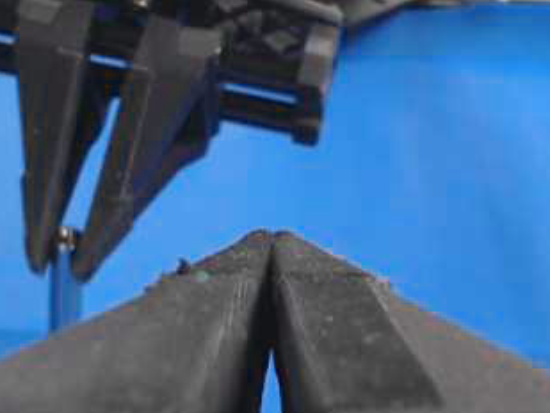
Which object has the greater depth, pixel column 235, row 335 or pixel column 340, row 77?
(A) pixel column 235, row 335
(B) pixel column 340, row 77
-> B
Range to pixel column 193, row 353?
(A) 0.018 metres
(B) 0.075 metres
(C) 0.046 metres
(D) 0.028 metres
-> B
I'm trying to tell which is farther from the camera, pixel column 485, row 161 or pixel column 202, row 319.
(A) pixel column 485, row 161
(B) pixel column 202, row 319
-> A
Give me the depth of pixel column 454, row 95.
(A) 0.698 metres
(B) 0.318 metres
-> A
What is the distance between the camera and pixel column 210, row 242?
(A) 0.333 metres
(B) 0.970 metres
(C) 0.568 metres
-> C
